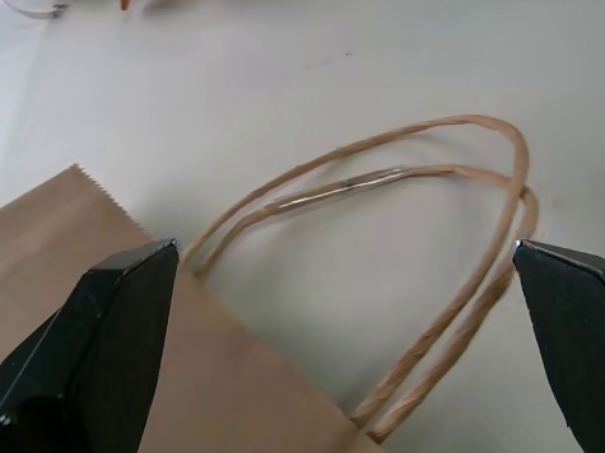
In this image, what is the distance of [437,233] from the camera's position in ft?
0.509

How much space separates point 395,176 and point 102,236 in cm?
10.1

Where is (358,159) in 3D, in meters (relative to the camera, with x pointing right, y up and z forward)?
(0.020, 0.024, 0.181)

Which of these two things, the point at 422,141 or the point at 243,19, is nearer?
the point at 422,141

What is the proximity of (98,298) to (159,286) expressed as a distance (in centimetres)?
2.2

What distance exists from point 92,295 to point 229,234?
10.7 cm

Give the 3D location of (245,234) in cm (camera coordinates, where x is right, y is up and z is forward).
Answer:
(-2.0, -0.3, 17.7)

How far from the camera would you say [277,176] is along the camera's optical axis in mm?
187

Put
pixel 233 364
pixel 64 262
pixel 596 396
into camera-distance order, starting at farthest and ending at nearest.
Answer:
pixel 64 262 → pixel 233 364 → pixel 596 396

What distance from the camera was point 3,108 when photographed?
10.35 inches

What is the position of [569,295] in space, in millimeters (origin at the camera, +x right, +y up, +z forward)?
(44, -12, 82)

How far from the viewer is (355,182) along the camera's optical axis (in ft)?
0.577

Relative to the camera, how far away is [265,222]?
178mm

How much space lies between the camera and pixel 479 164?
16.3 cm

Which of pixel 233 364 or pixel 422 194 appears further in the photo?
pixel 422 194

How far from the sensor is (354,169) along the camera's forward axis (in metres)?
0.179

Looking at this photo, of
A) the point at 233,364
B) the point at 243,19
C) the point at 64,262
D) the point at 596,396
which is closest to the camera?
the point at 596,396

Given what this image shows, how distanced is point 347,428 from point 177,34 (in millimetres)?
213

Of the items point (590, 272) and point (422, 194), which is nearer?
point (590, 272)

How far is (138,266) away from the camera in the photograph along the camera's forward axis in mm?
82

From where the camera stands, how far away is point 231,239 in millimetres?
178

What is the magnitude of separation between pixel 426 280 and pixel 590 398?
0.238ft

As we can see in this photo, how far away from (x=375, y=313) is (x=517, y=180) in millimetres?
61
